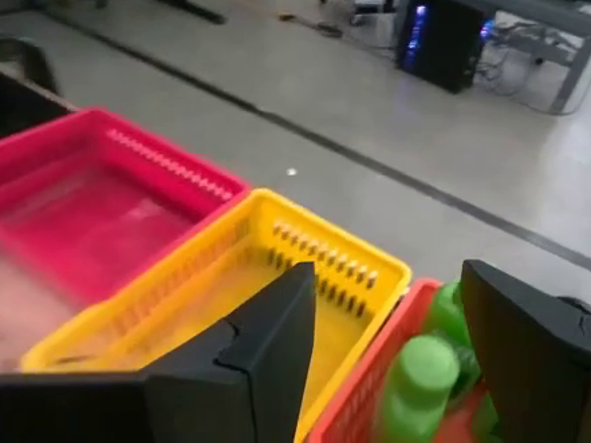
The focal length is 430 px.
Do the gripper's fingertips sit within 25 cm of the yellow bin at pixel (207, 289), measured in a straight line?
yes
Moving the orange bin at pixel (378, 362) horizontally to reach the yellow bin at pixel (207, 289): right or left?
left
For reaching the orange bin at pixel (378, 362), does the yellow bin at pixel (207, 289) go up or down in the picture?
down
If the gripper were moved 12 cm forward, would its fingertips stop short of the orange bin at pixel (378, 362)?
no
